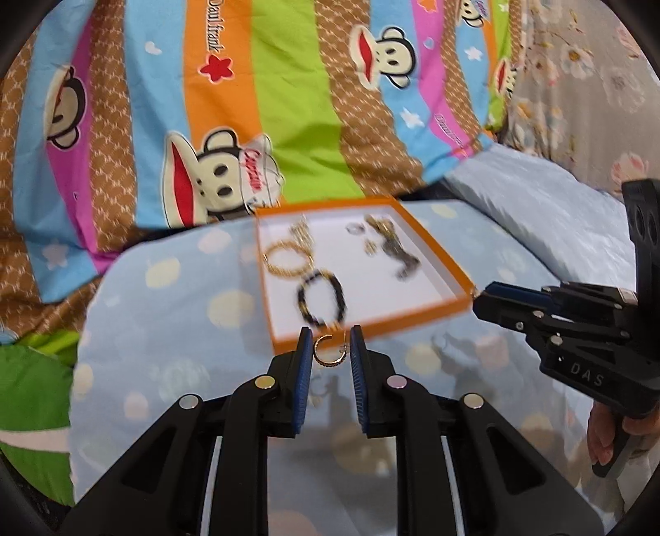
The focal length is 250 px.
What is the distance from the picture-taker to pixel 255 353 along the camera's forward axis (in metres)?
0.206

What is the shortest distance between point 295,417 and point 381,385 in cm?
2.9

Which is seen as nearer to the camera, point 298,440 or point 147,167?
point 298,440

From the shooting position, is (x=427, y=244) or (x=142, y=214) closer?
(x=427, y=244)

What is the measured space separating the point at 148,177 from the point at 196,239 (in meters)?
0.171

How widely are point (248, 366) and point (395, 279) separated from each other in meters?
0.182

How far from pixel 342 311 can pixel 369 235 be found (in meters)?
0.142

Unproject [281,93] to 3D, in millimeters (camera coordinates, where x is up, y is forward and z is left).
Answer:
(325, 386, 91)

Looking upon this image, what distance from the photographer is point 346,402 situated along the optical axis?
0.178 m

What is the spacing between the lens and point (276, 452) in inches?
5.70

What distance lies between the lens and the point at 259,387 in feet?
0.226

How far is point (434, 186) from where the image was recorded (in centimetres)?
49.6

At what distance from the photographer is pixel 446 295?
0.268 metres

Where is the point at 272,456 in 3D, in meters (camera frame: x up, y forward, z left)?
(-0.136, 0.142, 0.041)

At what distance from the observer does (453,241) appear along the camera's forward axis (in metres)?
0.346

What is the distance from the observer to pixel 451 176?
0.471 metres

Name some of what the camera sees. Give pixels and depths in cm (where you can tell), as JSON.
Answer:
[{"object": "pale blue pillow", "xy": [536, 206], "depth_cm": 40.9}, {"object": "gold hoop earring", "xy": [328, 353]}, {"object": "orange tray", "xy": [371, 328], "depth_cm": 20.6}]

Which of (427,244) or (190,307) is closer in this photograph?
(190,307)
